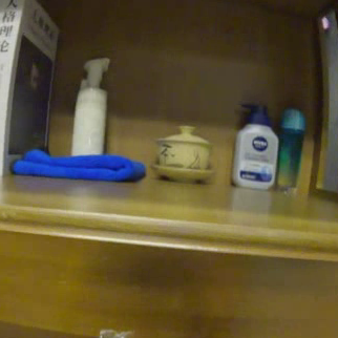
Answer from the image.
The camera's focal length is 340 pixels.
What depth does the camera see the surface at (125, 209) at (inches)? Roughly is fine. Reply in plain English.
Seen from the camera, the surface at (125, 209) lies at a depth of 7 inches.
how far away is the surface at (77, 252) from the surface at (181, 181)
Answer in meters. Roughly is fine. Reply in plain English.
distance from the surface at (181, 181) to the surface at (77, 252) is roughly 0.29 meters
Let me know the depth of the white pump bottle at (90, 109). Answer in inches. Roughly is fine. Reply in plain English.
The white pump bottle at (90, 109) sits 18 inches from the camera.
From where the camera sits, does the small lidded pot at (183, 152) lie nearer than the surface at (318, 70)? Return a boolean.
True
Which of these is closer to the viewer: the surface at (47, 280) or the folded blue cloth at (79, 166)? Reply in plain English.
Looking at the surface at (47, 280) and the folded blue cloth at (79, 166), the camera sits closer to the surface at (47, 280).
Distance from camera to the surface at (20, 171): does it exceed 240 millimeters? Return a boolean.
True
